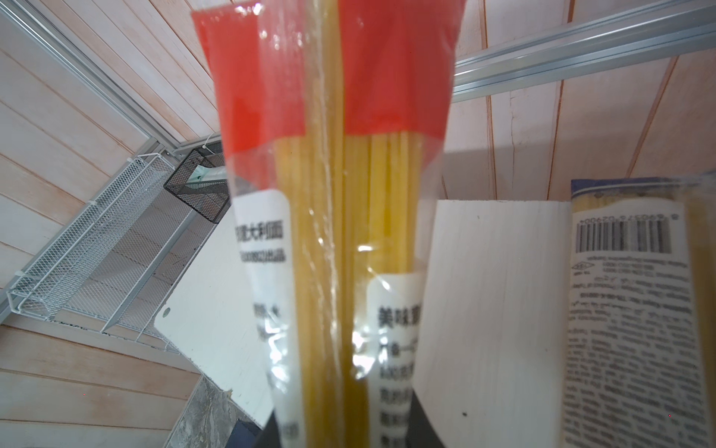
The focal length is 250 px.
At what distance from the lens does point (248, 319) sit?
0.24 m

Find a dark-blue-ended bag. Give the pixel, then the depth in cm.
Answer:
[636,310], 10.4 cm

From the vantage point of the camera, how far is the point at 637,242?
114mm

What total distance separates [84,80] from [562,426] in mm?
849

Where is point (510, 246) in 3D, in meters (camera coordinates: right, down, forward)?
(0.110, 0.015, 0.165)

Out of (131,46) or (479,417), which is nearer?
(479,417)

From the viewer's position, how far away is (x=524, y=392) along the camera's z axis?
0.12 m

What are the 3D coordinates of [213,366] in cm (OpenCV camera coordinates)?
(-12.0, 12.6, 23.2)

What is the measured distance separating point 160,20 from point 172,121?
24.8cm

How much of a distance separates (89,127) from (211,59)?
0.73 meters

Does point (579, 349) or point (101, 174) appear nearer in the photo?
point (579, 349)

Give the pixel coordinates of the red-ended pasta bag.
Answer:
(329,174)

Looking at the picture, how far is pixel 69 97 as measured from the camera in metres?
0.52

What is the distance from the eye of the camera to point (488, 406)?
0.13 metres

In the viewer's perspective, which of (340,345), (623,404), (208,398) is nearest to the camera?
(340,345)

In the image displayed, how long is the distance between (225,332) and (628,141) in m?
0.46

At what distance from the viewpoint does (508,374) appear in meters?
0.13

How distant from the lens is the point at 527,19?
234mm

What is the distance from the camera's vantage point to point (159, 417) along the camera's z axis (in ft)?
2.20
